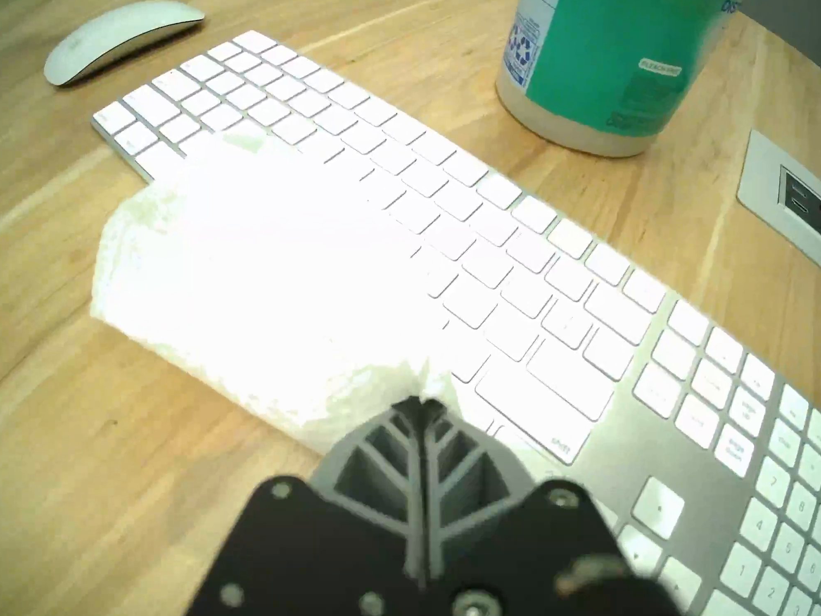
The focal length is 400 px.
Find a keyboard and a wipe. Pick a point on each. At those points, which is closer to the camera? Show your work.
Keyboard: at (555, 265), depth ≈ 16.3 cm
Wipe: at (262, 265), depth ≈ 13.5 cm
Comparison: 13.5 < 16.3
Answer: wipe
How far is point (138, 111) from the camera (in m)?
0.185
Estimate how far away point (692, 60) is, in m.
0.166
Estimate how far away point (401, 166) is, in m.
0.182
